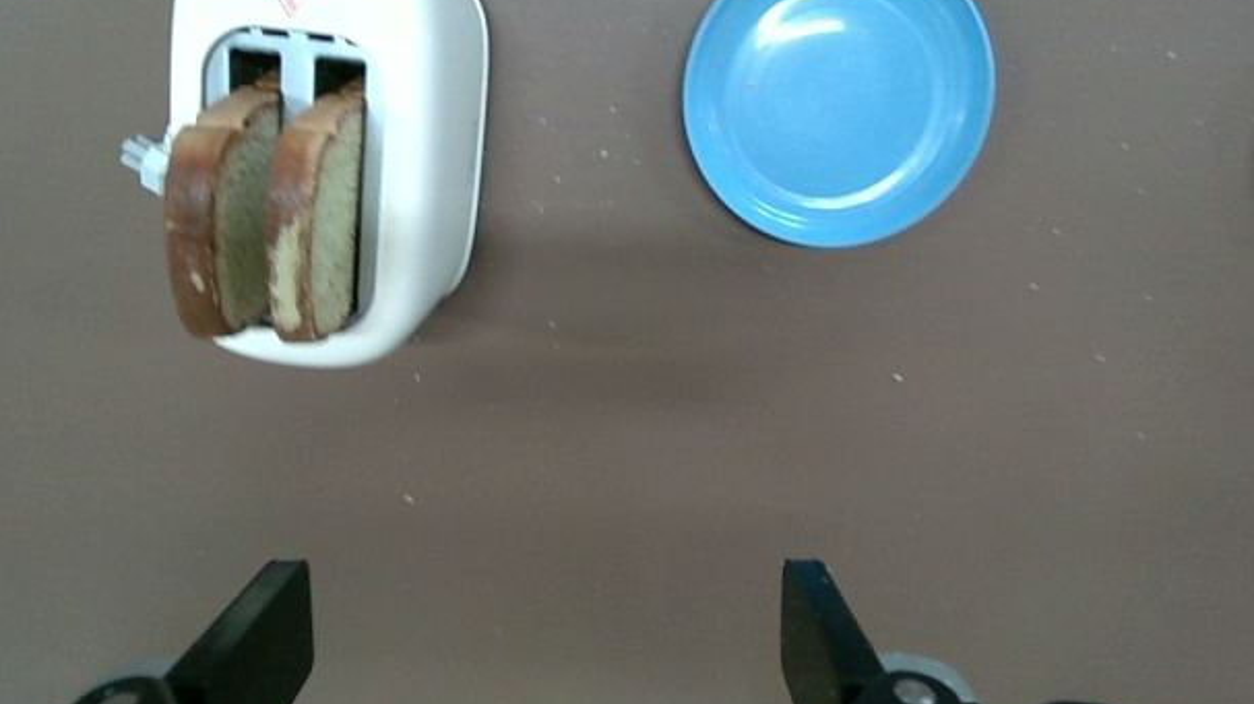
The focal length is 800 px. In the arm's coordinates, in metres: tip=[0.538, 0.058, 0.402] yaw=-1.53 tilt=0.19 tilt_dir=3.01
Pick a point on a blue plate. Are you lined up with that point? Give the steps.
Blue plate: pixel (837, 71)
Spot straight below the gripper: (604, 204)
Gap right in the image ≈ 0.156 m
Gap up in the image ≈ 0.089 m
Image right, in the arm's axes = (cos(yaw), sin(yaw)) = (cos(-1.53), sin(-1.53)) = (0.041, -0.999)
Image up, in the arm's axes = (-sin(yaw), cos(yaw)) = (0.999, 0.041)
Move = gap right · image right + gap up · image up = 0.156 · (0.041, -0.999) + 0.089 · (0.999, 0.041) = (0.095, -0.152) m
Goal = tip + move = (0.538, 0.058) + (0.095, -0.152) = (0.633, -0.094) m
Distance to move = √(0.095² + (-0.152)²) = 0.179 m
Lined up (within 0.02 m)? 0.179 ≥ 0.02, so no
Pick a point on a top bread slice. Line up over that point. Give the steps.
Top bread slice: pixel (217, 168)
Spot straight below the gripper: (604, 204)
Gap right in the image ≈ -0.151 m
Gap up in the image ≈ 0.061 m
Image right, in the arm's axes = (cos(yaw), sin(yaw)) = (cos(-1.53), sin(-1.53)) = (0.041, -0.999)
Image up, in the arm's axes = (-sin(yaw), cos(yaw)) = (0.999, 0.041)
Move = gap right · image right + gap up · image up = -0.151 · (0.041, -0.999) + 0.061 · (0.999, 0.041) = (0.055, 0.153) m
Goal = tip + move = (0.538, 0.058) + (0.055, 0.153) = (0.593, 0.211) m
Distance to move = √(0.055² + 0.153²) = 0.163 m
Lined up before the move (within 0.02 m)? 0.163 ≥ 0.02, so no
